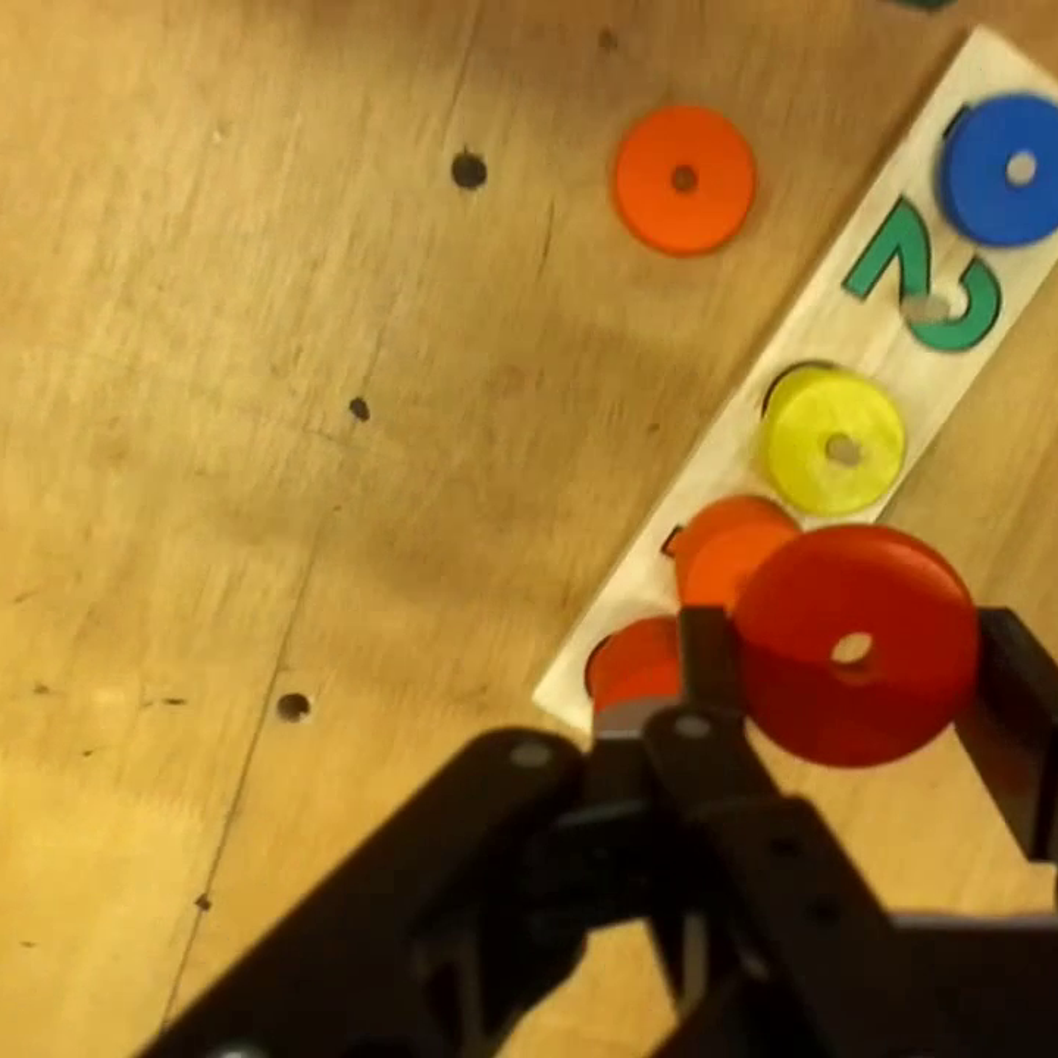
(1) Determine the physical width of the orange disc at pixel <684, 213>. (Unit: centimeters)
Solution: 3.7 cm
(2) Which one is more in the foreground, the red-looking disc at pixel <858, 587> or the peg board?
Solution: the red-looking disc
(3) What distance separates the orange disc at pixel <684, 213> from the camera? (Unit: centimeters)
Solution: 28.2 cm
